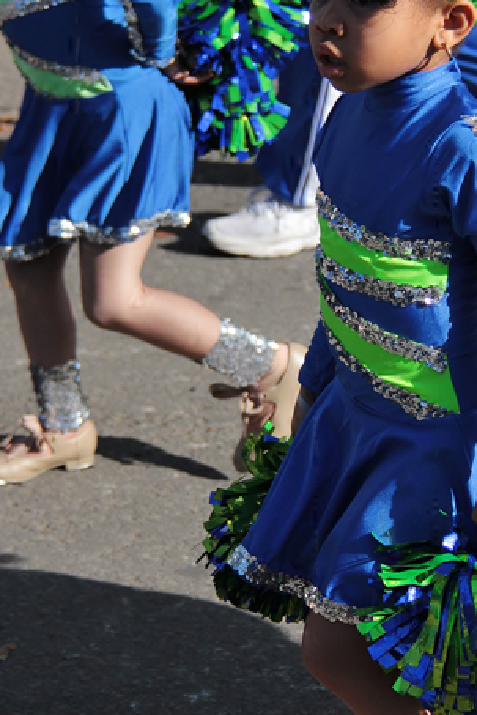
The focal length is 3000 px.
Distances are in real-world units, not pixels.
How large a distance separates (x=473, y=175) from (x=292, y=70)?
5365mm

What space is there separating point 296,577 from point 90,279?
8.15 ft

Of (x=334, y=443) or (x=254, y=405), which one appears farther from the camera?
(x=254, y=405)

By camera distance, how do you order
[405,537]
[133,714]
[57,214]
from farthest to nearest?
[57,214], [133,714], [405,537]

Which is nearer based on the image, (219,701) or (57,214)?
(219,701)

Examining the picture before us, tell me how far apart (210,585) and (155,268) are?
127 inches

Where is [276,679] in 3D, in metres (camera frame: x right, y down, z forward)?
(0.07, 0.64, 5.92)

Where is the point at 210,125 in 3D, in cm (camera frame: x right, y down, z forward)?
(-7, -58, 752)

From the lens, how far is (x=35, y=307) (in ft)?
23.8

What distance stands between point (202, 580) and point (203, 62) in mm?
1454

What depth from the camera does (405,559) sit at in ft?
14.0

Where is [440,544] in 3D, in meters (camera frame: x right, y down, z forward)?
(0.29, 0.27, 4.29)

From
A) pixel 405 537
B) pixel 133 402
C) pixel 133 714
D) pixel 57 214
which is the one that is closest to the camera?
pixel 405 537

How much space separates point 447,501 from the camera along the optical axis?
4305 millimetres

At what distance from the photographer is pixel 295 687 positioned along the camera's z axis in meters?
5.88

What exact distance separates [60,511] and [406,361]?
2.90 metres

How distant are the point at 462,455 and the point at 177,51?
129 inches

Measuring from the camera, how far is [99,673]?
5.99 meters

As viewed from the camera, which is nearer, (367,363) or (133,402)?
(367,363)

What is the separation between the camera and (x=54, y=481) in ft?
24.4

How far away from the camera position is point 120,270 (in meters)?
6.96

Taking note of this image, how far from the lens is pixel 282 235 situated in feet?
32.2

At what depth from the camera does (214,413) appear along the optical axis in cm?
804
